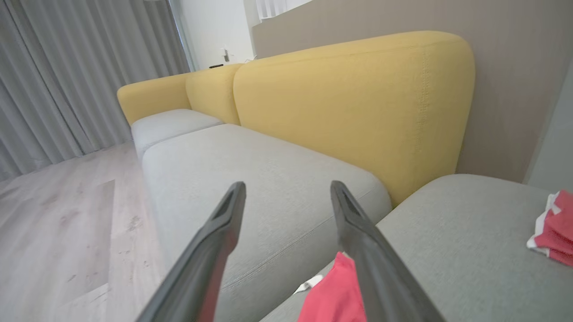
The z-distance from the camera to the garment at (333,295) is 0.279 m.
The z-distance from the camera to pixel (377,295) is 0.061 m.
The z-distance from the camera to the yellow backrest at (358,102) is 0.628 m.
